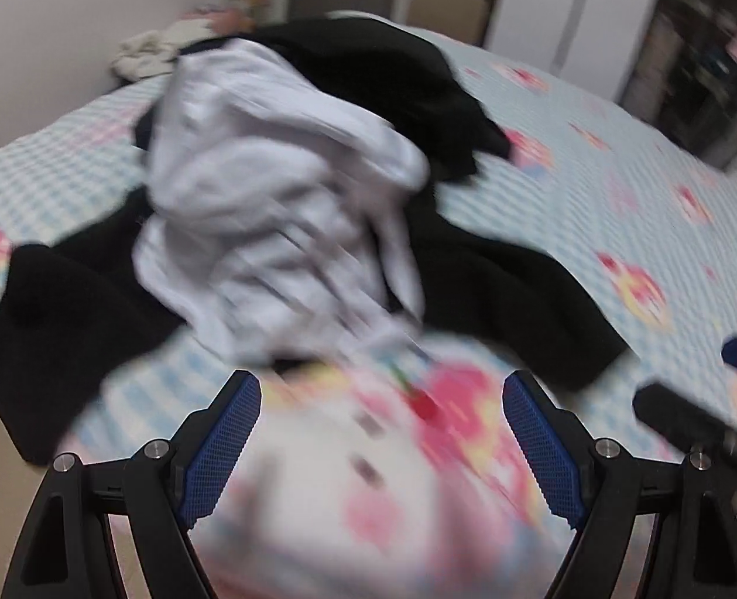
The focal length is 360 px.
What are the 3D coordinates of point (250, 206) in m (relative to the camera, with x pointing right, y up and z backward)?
(-0.078, 0.060, -0.222)

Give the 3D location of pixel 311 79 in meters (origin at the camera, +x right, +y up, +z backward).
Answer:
(-0.061, 0.226, -0.319)

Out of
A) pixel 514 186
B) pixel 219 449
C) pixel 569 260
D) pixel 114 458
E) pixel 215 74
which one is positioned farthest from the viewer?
pixel 514 186

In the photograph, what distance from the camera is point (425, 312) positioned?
0.920ft

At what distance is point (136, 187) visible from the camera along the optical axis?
326mm

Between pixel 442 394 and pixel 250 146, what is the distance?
8.60 inches

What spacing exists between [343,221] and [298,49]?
0.215 meters

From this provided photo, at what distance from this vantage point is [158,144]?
0.262 meters

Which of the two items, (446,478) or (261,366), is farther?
(261,366)

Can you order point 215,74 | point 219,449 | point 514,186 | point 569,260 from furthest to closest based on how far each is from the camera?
point 514,186, point 569,260, point 215,74, point 219,449

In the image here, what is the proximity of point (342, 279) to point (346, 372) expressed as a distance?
0.216 ft

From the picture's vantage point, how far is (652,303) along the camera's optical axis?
0.355 m

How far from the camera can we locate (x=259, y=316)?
0.240 meters

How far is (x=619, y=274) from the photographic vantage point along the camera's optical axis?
14.97 inches

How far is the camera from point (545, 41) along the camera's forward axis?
132.5cm

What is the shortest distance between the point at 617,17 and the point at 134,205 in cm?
210.6

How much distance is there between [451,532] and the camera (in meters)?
0.167

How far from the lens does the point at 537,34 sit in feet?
4.315

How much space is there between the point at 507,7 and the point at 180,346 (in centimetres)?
202.0

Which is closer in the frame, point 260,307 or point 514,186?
point 260,307

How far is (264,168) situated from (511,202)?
33.8 cm

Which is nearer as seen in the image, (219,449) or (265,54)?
(219,449)

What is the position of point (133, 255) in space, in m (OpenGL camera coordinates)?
(-0.208, 0.035, -0.266)
